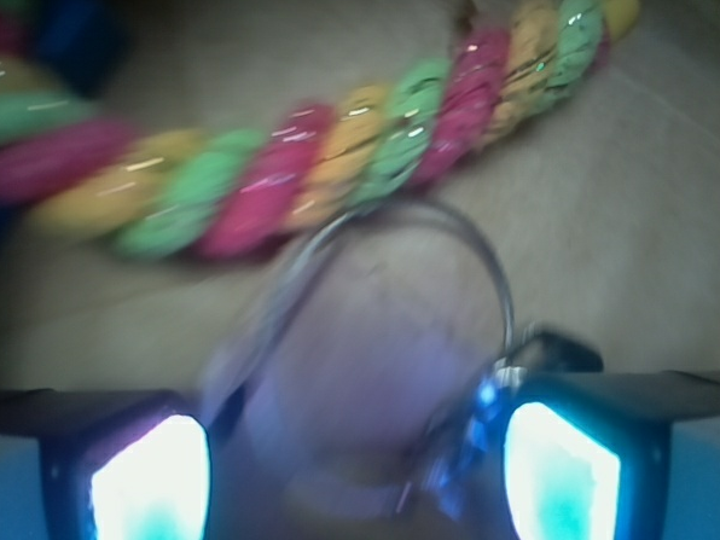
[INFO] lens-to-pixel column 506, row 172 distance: 77mm
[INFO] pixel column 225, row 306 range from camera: 73mm
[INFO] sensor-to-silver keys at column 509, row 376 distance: 75mm
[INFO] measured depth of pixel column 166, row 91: 74mm
